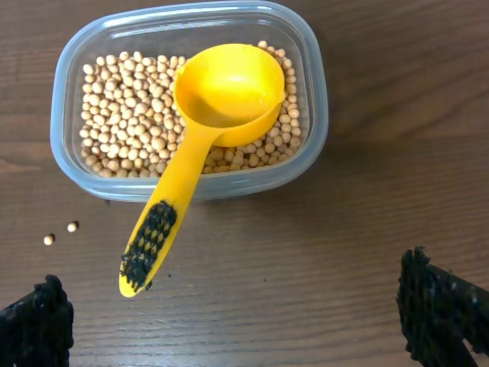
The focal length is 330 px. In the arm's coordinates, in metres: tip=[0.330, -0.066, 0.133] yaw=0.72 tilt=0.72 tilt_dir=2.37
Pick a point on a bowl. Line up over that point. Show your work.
Bowl: pixel (176, 30)
Spot straight below the gripper: (235, 290)
Gap right in the picture ≈ -0.035 m
Gap up in the picture ≈ 0.160 m
Picture right, in the arm's axes = (cos(yaw), sin(yaw)) = (cos(0.72), sin(0.72)) = (0.752, 0.659)
Picture up, in the arm's axes = (-sin(yaw), cos(yaw)) = (-0.659, 0.752)
Move = gap right × picture right + gap up × picture up = -0.035 × (0.752, 0.659) + 0.160 × (-0.659, 0.752) = (-0.132, 0.097) m
New position = tip + move = (0.330, -0.066) + (-0.132, 0.097) = (0.198, 0.031) m
Length of the move = √((-0.132)² + 0.097²) = 0.164 m
Already lined up (within 0.02 m)? 0.164 ≥ 0.02, so no
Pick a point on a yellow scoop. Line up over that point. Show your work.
Yellow scoop: pixel (228, 93)
Spot straight below the gripper: (235, 290)
Gap right in the picture ≈ -0.002 m
Gap up in the picture ≈ 0.123 m
Picture right, in the arm's axes = (cos(yaw), sin(yaw)) = (cos(0.72), sin(0.72)) = (0.752, 0.659)
Picture up, in the arm's axes = (-sin(yaw), cos(yaw)) = (-0.659, 0.752)
Move = gap right × picture right + gap up × picture up = -0.002 × (0.752, 0.659) + 0.123 × (-0.659, 0.752) = (-0.083, 0.091) m
New position = tip + move = (0.330, -0.066) + (-0.083, 0.091) = (0.247, 0.025) m
Length of the move = √((-0.083)² + 0.091²) = 0.123 m
Already lined up (within 0.02 m)? 0.123 ≥ 0.02, so no
